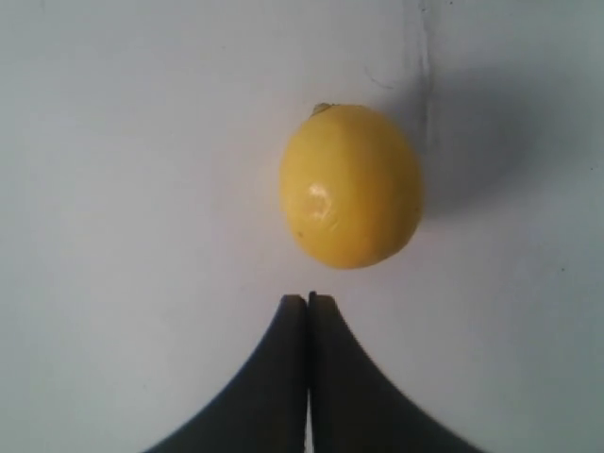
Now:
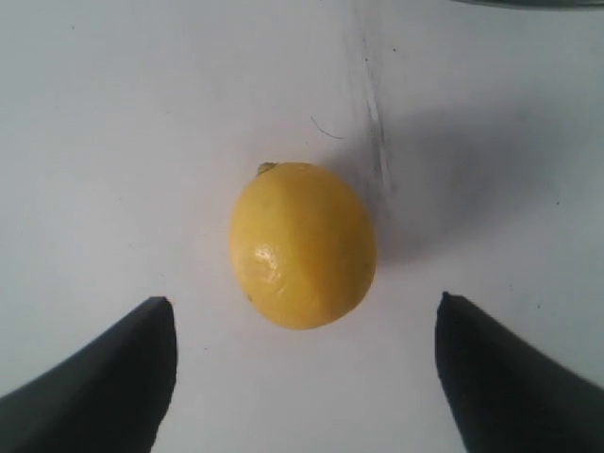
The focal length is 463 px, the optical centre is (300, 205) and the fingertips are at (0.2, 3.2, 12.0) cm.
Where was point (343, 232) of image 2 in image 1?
[399, 173]
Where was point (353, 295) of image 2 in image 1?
[401, 237]
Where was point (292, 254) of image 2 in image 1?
[347, 191]
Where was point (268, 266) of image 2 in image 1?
[323, 202]
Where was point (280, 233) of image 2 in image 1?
[337, 170]
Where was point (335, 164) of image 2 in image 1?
[382, 114]
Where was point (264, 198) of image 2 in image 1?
[322, 136]
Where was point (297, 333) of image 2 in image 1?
[341, 273]
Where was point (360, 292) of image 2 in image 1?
[407, 235]
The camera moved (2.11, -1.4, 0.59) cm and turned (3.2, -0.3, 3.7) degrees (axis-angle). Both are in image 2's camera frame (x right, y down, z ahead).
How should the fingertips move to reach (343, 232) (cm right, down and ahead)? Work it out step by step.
In image 1: (399, 173)
Lens distortion: small
With the camera's turn undone = (399, 173) rotated by (-3.2, 0.3, -3.7) degrees = (400, 192)
Shift in x = 400 − 343 = 57 px
Pixels from centre = 400 − 300 = 100 px
Depth = (focal length × move right − pixels from centre × move ahead) / shift = (463 × 2.11 − 100 × 0.59) / 57 = (976.93 − 59) / 57 = 917.93 / 57 = 16.1 cm
Right of the camera = (x − centre x) × depth / focal length = (343 − 300) × 16.1 / 463 = 1.5 cm
Down from the camera = (y − centre y) × depth / focal length = (232 − 205) × 16.1 / 463 = 0.9 cm
From the fingertips = (right, down, depth) − fingertips = (1.5, 0.9, 16.1) − (0.2, 3.2, 12.0) = (1.3, -2.3, 4.1) cm
Is that point where the fingertips would close? no
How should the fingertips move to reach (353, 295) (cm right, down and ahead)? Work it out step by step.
In image 1: (401, 237)
Lens distortion: small
With the camera's turn undone = (401, 237) rotated by (-3.2, 0.3, -3.7) degrees = (407, 256)
Shift in x = 407 − 353 = 54 px
Pixels from centre = 407 − 300 = 107 px
Depth = (focal length × move right − pixels from centre × move ahead) / shift = (463 × 2.11 − 107 × 0.59) / 54 = (976.93 − 63.13) / 54 = 913.8 / 54 = 16.9 cm
Right of the camera = (x − centre x) × depth / focal length = (353 − 300) × 16.9 / 463 = 1.9 cm
Down from the camera = (y − centre y) × depth / focal length = (295 − 205) × 16.9 / 463 = 3.3 cm
From the fingertips = (right, down, depth) − fingertips = (1.9, 3.3, 16.9) − (0.2, 3.2, 12.0) = (1.7, 0.1, 4.9) cm
Is that point where the fingertips would close? no
